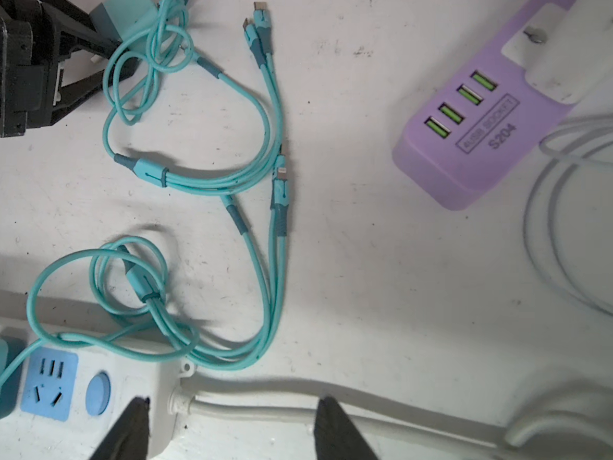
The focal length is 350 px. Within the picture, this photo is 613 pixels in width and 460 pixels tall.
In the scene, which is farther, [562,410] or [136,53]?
[136,53]

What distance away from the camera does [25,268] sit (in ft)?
0.727

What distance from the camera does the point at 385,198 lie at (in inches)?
8.52

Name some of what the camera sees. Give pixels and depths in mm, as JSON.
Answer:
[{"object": "white power strip", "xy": [135, 367], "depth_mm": 176}, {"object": "purple USB socket block", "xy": [493, 123], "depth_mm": 188}]

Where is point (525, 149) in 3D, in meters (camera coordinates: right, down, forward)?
(0.098, -0.036, 0.185)

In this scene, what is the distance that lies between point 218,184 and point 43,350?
5.49 inches

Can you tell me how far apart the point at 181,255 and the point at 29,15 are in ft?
0.504

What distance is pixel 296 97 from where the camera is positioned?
231 millimetres

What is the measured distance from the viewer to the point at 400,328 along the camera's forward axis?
204 millimetres

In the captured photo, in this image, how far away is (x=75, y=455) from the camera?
0.651 feet

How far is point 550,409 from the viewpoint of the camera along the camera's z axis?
0.640 ft

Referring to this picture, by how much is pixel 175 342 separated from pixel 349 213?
12.4 centimetres

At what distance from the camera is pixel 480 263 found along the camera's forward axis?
8.17 inches

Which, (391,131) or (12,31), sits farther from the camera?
(391,131)

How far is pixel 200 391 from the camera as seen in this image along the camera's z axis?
20.2cm

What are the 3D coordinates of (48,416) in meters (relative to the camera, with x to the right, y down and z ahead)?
(-0.144, 0.098, 0.175)

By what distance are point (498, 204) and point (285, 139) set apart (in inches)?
4.79

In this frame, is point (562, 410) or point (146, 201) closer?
point (562, 410)
